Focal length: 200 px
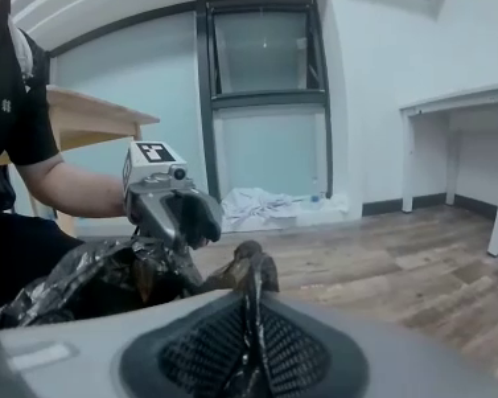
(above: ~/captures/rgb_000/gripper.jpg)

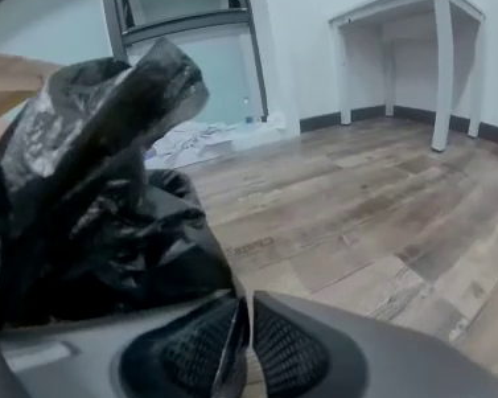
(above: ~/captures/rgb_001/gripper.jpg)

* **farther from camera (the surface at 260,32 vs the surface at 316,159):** surface at 260,32
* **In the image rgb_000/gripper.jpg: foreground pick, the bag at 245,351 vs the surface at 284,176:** bag at 245,351
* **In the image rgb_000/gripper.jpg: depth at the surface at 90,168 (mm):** 1590
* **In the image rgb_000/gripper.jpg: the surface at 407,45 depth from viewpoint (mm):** 1034
